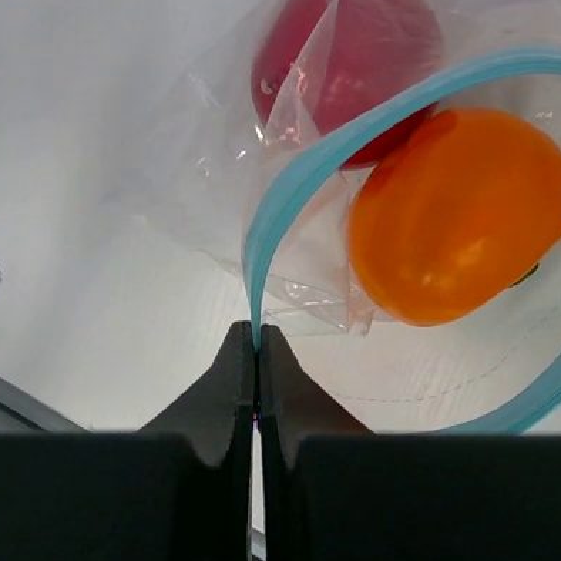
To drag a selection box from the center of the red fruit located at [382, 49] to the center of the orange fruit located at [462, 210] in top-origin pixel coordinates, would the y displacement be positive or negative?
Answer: positive
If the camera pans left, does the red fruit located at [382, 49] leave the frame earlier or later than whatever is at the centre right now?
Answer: earlier
